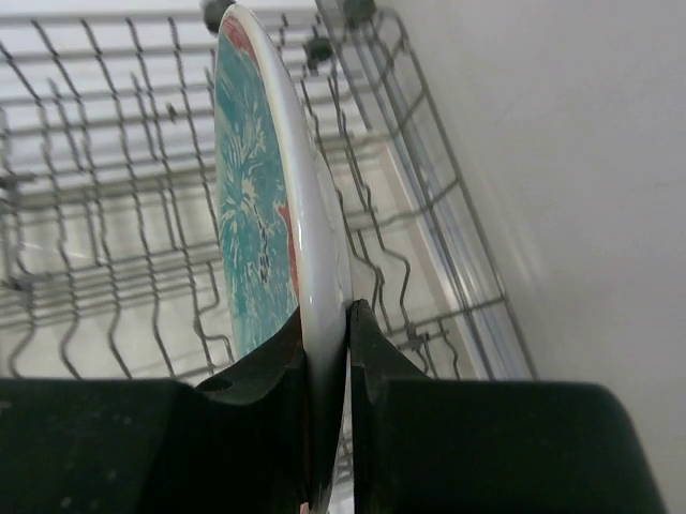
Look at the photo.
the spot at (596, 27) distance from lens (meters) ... 0.30
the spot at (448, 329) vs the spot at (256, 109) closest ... spot at (256, 109)
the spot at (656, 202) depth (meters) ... 0.30
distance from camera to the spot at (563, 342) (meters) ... 0.41
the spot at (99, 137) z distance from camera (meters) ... 0.36
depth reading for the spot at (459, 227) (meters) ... 0.43
